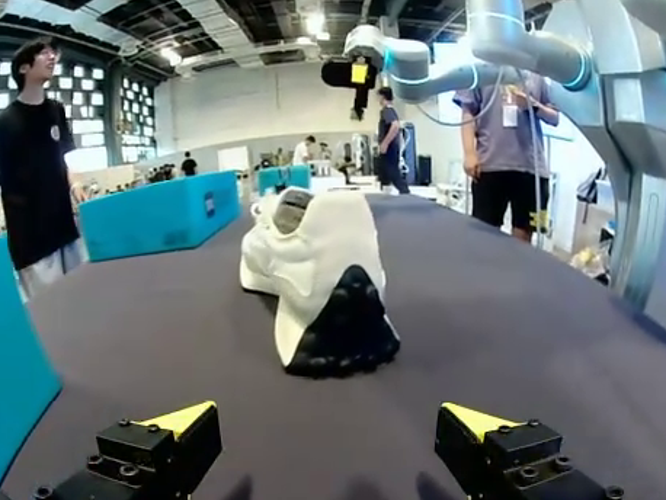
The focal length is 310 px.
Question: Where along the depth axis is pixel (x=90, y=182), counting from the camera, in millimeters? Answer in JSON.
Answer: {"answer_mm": 3911}

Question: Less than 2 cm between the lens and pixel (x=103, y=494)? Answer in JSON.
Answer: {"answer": false}

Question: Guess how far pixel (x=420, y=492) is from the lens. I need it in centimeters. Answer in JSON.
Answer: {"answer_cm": 10.8}

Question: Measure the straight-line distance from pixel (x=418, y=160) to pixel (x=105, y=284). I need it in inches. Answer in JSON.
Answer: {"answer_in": 170.4}

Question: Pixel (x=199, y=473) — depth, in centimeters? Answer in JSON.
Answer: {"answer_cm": 7.4}

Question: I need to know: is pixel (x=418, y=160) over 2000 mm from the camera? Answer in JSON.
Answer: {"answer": true}

